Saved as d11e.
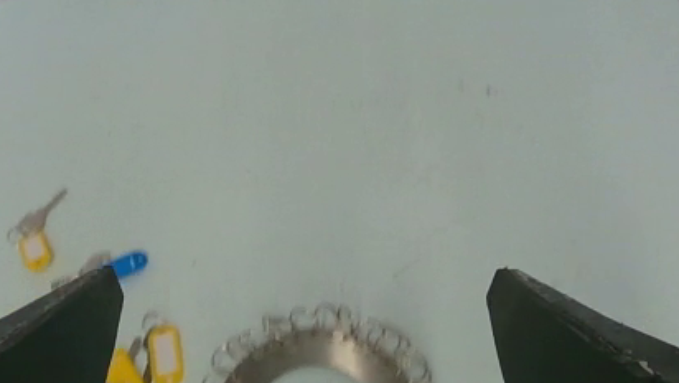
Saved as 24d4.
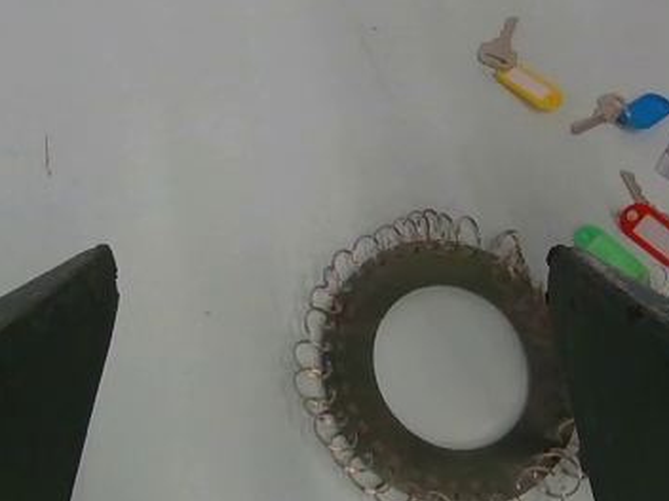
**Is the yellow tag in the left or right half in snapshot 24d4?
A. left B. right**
B. right

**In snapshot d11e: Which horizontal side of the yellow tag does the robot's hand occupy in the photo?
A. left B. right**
B. right

